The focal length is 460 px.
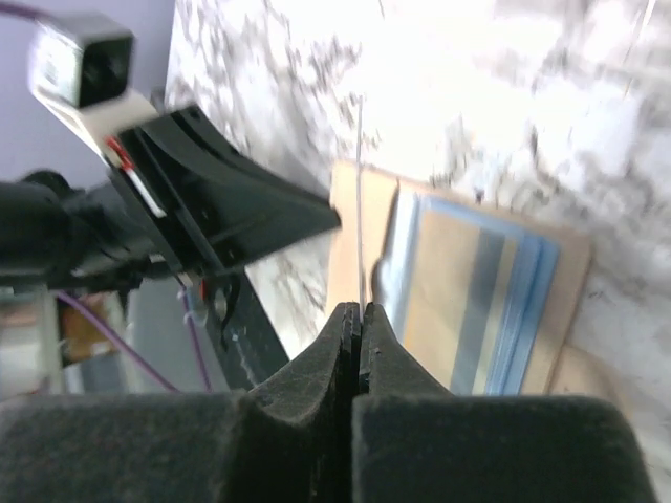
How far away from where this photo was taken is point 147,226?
10.86 inches

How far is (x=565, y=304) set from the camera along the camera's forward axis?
0.533 ft

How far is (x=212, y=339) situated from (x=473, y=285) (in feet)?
1.25

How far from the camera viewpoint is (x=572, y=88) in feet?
0.51

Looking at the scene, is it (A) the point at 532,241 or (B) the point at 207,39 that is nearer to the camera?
(A) the point at 532,241

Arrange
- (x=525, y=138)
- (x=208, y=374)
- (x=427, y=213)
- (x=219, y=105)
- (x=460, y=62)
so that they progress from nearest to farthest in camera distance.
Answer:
(x=525, y=138)
(x=460, y=62)
(x=427, y=213)
(x=219, y=105)
(x=208, y=374)

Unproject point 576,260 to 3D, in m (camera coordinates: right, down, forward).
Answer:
(0.088, 0.003, 0.158)

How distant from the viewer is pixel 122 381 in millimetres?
2148

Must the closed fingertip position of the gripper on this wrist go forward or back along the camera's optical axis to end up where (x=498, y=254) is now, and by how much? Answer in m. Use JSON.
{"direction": "forward", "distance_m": 0.038}

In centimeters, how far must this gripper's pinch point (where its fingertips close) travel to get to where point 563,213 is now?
8.3

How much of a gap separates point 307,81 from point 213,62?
0.20 meters

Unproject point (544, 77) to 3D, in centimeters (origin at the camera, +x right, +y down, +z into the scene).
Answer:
(7.9, -6.6, 16.4)

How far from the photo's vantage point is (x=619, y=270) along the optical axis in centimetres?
14.5

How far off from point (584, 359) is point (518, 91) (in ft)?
0.35

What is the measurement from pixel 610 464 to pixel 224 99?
1.508 ft

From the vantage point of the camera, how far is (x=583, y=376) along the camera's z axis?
0.520 ft

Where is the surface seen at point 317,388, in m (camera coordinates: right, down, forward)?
(-0.003, 0.024, 0.079)

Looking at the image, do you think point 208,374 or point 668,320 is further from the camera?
point 208,374

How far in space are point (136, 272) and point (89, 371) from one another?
2121 millimetres

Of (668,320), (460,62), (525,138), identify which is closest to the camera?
(668,320)

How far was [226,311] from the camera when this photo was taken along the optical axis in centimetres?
45.7

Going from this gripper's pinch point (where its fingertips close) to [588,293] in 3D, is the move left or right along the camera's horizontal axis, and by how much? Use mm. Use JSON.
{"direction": "right", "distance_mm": 81}

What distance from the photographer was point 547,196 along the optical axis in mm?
166

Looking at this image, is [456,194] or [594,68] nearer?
[594,68]

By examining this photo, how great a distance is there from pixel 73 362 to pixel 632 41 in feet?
8.57

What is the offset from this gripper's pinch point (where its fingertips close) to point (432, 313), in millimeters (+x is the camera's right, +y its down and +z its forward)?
(39, 11, 73)

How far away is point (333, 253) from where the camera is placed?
29.6 centimetres
